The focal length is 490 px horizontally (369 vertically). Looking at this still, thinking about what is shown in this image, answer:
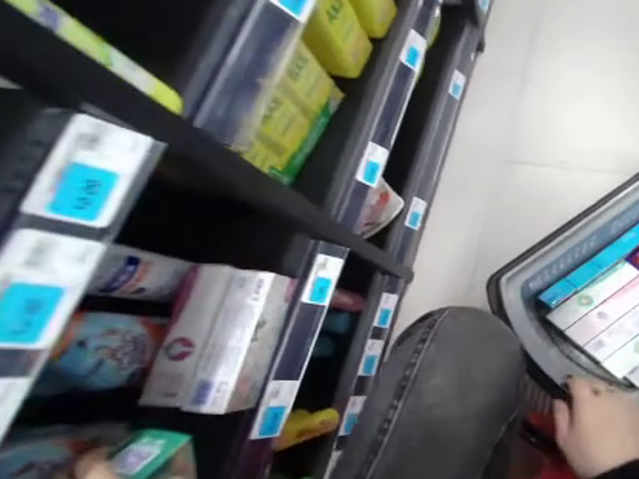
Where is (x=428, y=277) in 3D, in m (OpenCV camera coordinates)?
(0.215, 0.105, 1.024)

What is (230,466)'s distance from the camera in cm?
62.1

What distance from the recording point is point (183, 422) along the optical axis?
0.649 m

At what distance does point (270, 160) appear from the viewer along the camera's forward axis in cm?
68.7

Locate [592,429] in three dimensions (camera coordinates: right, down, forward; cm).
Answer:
(20.5, 20.3, 34.7)

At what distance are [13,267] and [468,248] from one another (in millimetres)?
832

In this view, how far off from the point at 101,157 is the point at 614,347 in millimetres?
721

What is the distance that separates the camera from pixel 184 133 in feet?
1.423

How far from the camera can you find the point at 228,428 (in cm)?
62.4

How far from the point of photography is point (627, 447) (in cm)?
32.5

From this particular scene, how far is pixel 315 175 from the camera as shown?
72.9 cm

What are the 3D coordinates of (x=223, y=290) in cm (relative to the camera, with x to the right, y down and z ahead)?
(-9.2, 7.4, 62.8)

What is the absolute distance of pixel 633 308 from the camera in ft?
2.312

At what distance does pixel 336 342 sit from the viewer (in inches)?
37.54

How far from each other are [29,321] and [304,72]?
18.44 inches
